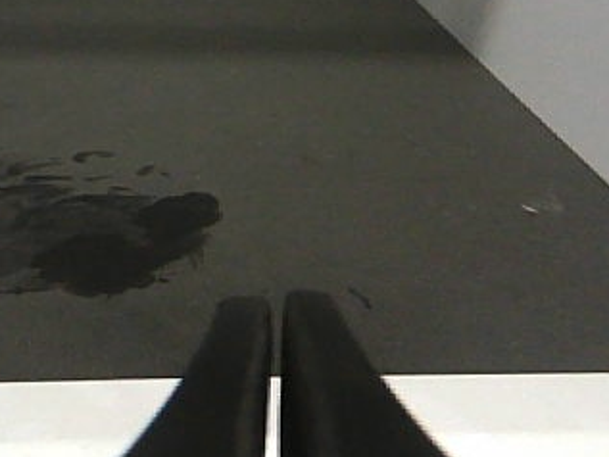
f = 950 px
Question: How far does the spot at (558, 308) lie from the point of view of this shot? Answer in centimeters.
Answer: 37.6 cm

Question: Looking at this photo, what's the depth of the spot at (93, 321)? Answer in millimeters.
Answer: 354 mm

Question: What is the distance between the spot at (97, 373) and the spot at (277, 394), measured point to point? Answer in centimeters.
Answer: 21.6 cm

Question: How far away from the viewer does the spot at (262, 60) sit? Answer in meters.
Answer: 0.688 m

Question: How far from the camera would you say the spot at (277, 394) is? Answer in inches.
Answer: 4.8 in

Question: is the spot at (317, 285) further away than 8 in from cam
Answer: Yes

